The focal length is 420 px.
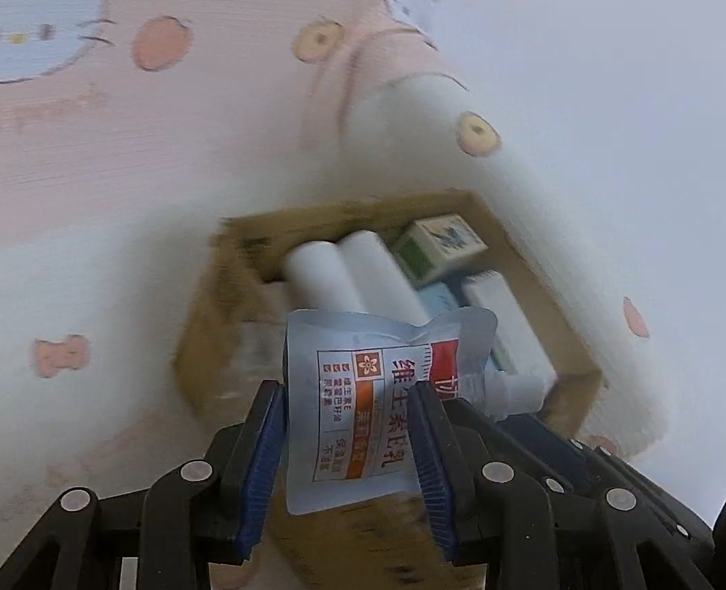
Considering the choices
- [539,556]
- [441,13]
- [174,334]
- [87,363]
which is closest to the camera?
[539,556]

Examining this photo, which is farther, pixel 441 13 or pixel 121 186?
pixel 441 13

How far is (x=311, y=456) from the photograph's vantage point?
12.6 cm

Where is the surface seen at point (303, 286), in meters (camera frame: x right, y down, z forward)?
(-0.040, -0.006, 0.284)

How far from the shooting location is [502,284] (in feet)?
1.358

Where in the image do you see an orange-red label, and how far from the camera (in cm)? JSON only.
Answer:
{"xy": [369, 412], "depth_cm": 12.8}

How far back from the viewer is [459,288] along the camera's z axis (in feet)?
1.281

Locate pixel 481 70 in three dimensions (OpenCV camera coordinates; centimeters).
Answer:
(16.3, -30.4, 49.7)

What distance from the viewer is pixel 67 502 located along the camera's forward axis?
0.062 metres

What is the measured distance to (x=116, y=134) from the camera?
39.7 centimetres

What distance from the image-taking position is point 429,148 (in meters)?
0.458

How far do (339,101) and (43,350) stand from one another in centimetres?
46.3

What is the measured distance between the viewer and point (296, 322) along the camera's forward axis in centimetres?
12.3

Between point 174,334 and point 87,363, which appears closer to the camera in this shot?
point 87,363

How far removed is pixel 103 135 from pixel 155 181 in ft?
0.297

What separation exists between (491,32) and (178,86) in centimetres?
42.1

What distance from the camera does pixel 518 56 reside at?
1.535 feet

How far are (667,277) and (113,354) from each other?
58.5 centimetres
